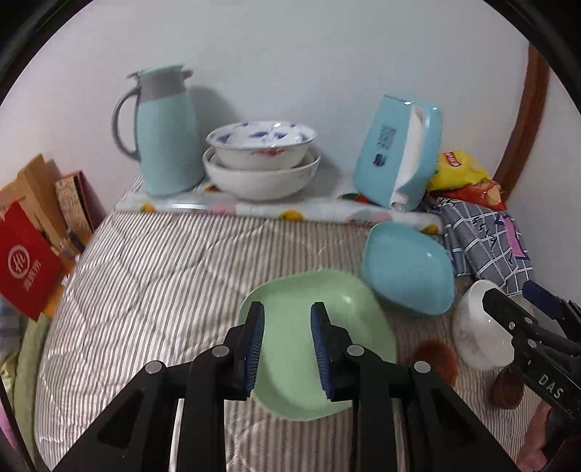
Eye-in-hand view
Input: Pick the farther one: the spot at pixel (268, 444) or the spot at pixel (136, 146).
Output: the spot at pixel (136, 146)
Input: In this picture, how far from the camera is the spot at pixel (296, 244)? (Unit: inches)
Output: approx. 12 inches
Input: From the camera, how far is the spot at pixel (230, 277)? (Unit: inches)
Output: approx. 11 inches
Input: Find the depth of the spot at pixel (262, 354). (Unit: inches)
Output: approx. 8 inches
Input: 8 inches — is the spot at pixel (365, 71) closer than that to the camera? Yes or no?
Output: no
Input: Checking: how far is the spot at pixel (384, 350) from my camera right now? (Unit: inches)
Output: approx. 7 inches
